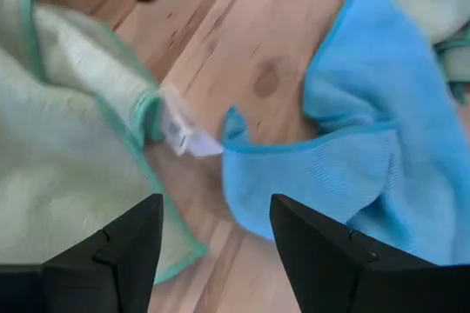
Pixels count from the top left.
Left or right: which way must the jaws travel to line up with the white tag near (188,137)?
Easy: left.
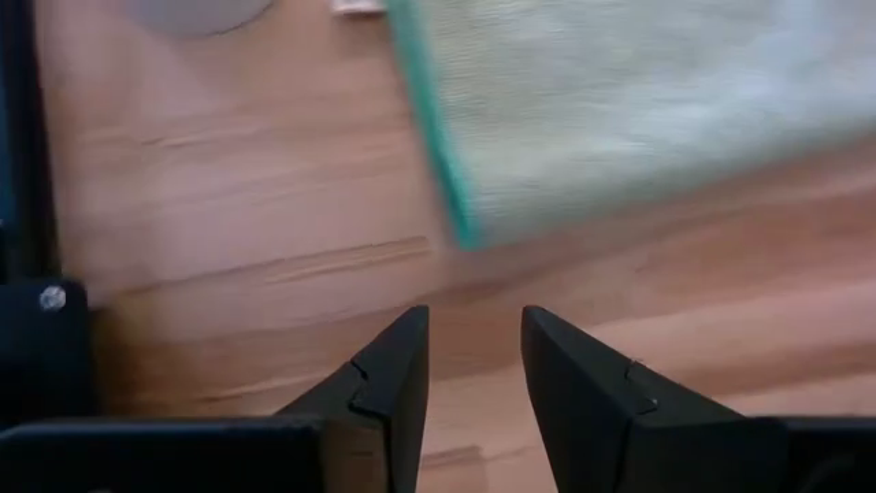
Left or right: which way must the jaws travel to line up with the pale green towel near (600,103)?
Easy: right.
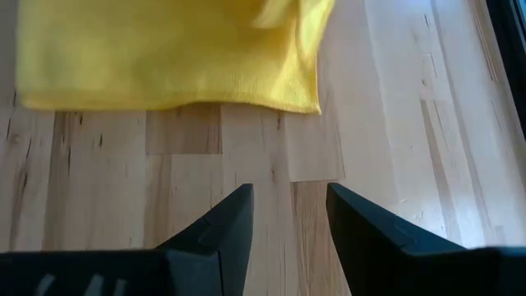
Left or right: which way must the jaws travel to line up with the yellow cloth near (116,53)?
Easy: left.
